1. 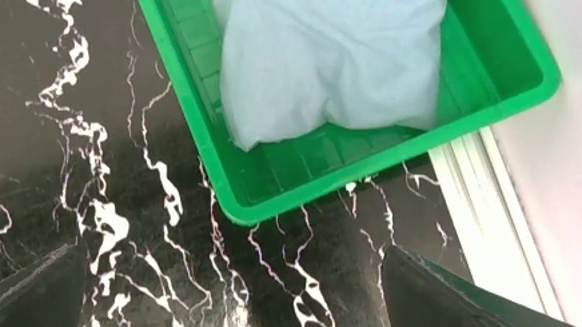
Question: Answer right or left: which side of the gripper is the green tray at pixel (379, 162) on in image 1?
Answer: Right.

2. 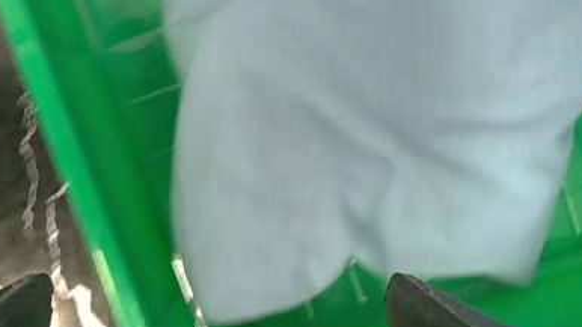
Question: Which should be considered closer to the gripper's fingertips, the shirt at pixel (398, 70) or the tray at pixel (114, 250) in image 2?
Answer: The tray.

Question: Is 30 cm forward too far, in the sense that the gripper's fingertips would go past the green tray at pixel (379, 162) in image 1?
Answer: Yes.

